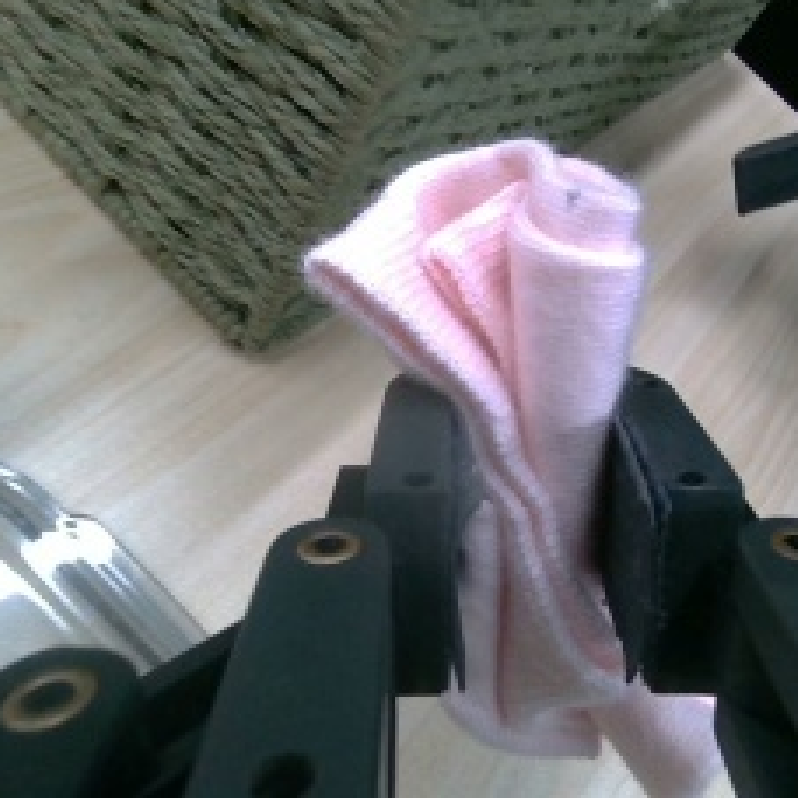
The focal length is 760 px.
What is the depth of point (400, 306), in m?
0.085
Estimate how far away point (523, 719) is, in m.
0.099
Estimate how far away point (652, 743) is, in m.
0.099
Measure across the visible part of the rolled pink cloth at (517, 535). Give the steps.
Real span: about 7.8 cm
Opposite edges: (460, 151), (550, 753)
Span in pixels = sqrt((550 - 460)^2 + (753 - 151)^2) = 609 px
